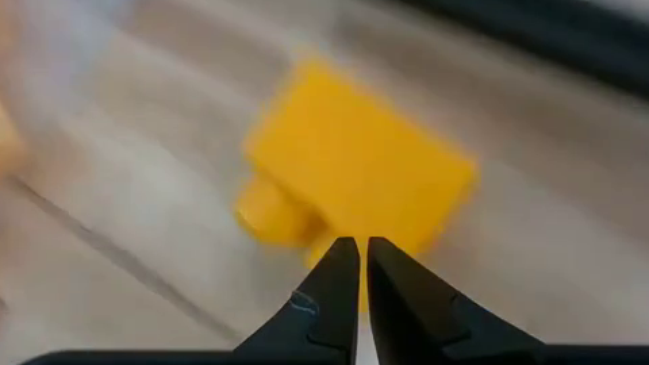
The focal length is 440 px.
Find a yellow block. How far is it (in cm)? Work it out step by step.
Location: (357, 166)
Endpoints: (306, 247), (395, 110)
Apparent size = √((395 - 306)² + (247 - 110)²) = 163 px
Physical size ≈ 4.7 cm
Distance from the camera = focal length × physical size / apparent size = 440 × 4.7 / 163 = 12.7 cm
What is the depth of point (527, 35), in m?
0.132
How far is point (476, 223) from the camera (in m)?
0.138
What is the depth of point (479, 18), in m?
0.136
